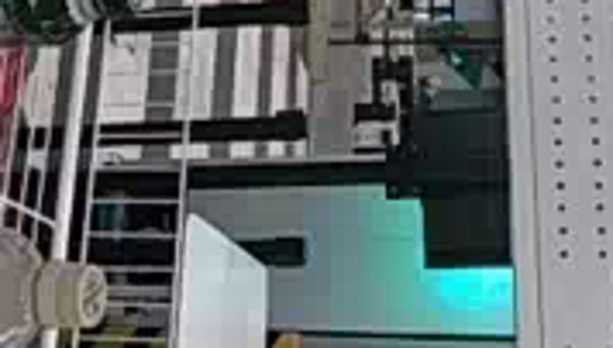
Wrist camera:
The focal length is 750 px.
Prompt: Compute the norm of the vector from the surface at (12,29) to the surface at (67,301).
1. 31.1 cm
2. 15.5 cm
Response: 2

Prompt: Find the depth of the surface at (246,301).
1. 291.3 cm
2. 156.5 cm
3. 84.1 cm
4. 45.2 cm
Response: 2

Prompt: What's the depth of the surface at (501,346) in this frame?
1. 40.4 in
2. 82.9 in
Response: 2

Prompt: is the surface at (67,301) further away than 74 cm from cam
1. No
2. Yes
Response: 1

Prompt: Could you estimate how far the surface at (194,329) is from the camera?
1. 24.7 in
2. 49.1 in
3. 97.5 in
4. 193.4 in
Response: 2

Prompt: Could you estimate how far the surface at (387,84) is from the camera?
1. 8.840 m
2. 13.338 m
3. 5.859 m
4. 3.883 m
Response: 1

